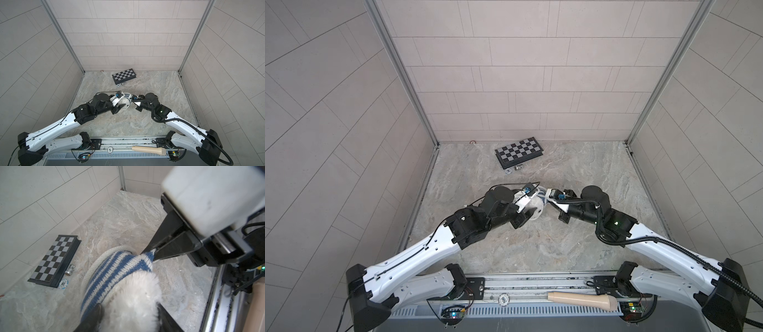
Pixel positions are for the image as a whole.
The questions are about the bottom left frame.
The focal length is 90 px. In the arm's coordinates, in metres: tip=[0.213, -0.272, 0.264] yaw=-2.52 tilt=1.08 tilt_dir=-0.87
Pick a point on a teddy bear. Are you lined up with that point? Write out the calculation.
Teddy bear: at (133, 302)
Going straight down, the gripper lands at: (127, 308)
Gap right in the picture ≈ 0.008 m
Gap up in the picture ≈ 0.002 m
Picture right, in the arm's axes = (cos(yaw), sin(yaw)) = (cos(-2.52), sin(-2.52)) = (-0.813, -0.582)
Picture up, in the arm's axes = (-sin(yaw), cos(yaw)) = (0.582, -0.813)
Move = gap right × picture right + gap up × picture up = 0.008 × (-0.813, -0.582) + 0.002 × (0.582, -0.813) = (-0.005, -0.006) m
Goal = tip + move = (0.213, -0.272) + (-0.005, -0.006) = (0.208, -0.278) m
Length of the move = √((-0.005)² + (-0.006)²) = 0.008 m
Lined up (within 0.02 m)? 0.008 < 0.02, so yes
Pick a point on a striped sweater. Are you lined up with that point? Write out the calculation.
Striped sweater: at (114, 269)
Going straight down, the gripper lands at: (127, 308)
Gap right in the picture ≈ -0.012 m
Gap up in the picture ≈ 0.035 m
Picture right, in the arm's axes = (cos(yaw), sin(yaw)) = (cos(-2.52), sin(-2.52)) = (-0.813, -0.582)
Picture up, in the arm's axes = (-sin(yaw), cos(yaw)) = (0.582, -0.813)
Move = gap right × picture right + gap up × picture up = -0.012 × (-0.813, -0.582) + 0.035 × (0.582, -0.813) = (0.030, -0.021) m
Goal = tip + move = (0.213, -0.272) + (0.030, -0.021) = (0.243, -0.293) m
Length of the move = √(0.030² + (-0.021)²) = 0.037 m
Lined up (within 0.02 m)? 0.037 ≥ 0.02, so no
